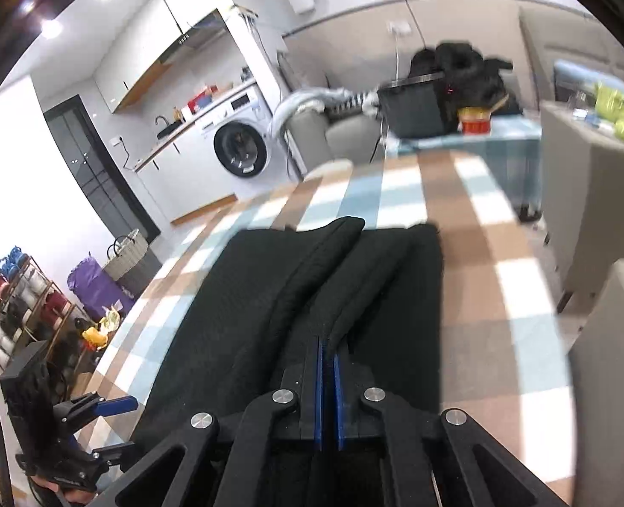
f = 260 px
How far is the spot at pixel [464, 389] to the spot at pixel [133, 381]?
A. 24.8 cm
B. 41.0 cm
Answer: B
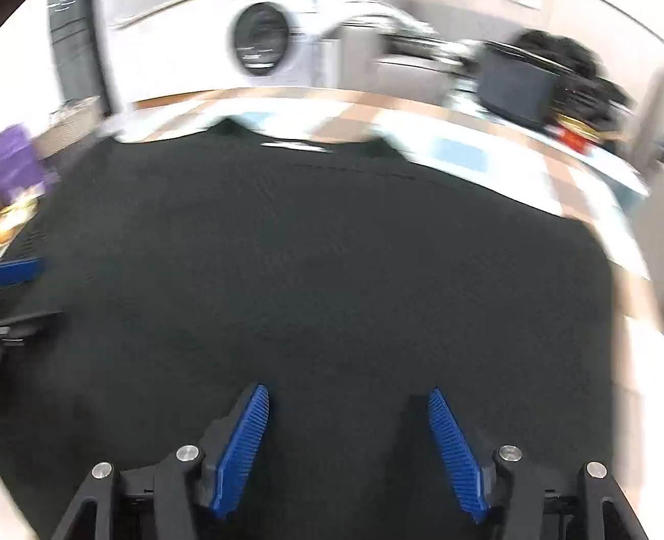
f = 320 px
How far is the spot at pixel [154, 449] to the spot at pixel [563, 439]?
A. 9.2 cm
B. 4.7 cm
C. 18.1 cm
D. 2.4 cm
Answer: C
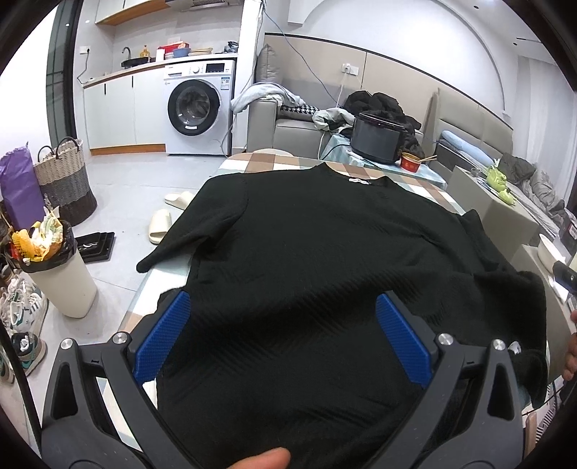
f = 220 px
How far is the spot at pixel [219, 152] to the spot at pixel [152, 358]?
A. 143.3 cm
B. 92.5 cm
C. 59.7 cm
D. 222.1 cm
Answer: D
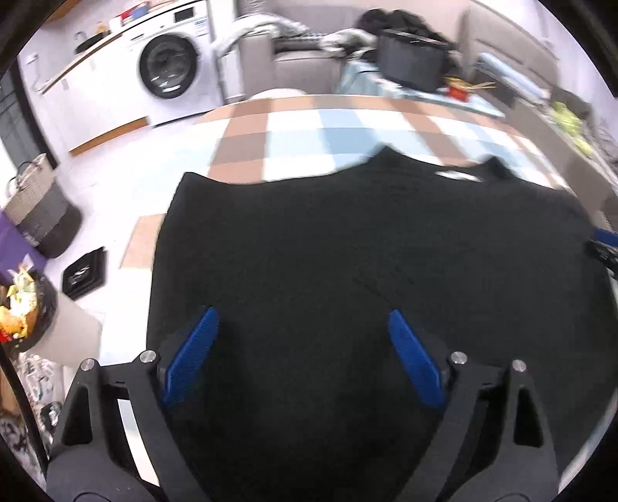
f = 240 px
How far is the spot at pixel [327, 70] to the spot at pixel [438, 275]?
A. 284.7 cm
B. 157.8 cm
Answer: B
